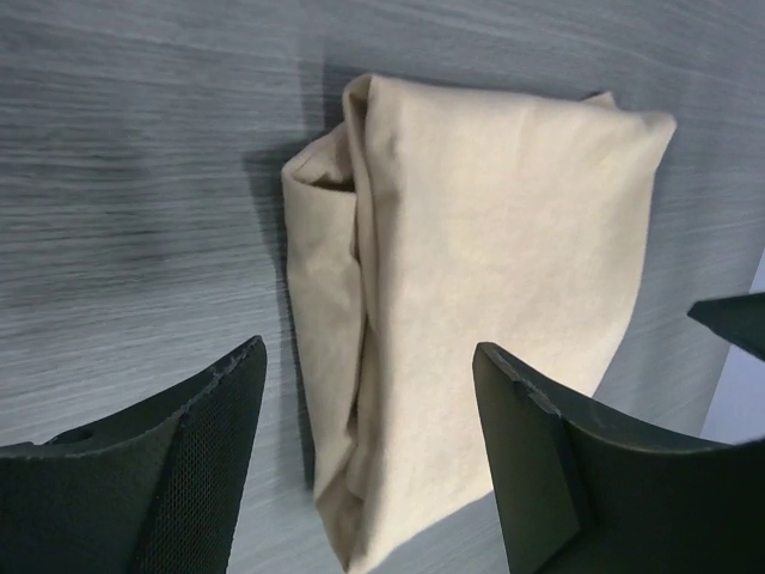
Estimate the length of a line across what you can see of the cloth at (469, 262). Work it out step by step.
True size ≈ 20.5 cm
Opposite edges: (449, 513), (483, 91)
Size in pixels = √((483 - 449)² + (513 - 91)²) = 423 px
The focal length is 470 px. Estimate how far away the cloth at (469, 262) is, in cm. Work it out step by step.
Depth = focal length × true size / size in pixels = 470 × 20.5 / 423 = 22.8 cm
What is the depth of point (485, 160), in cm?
20.7
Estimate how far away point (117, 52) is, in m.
0.141
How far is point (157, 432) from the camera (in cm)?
7.6
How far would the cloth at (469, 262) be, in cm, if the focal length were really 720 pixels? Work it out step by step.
Depth = focal length × true size / size in pixels = 720 × 20.5 / 423 = 34.9 cm
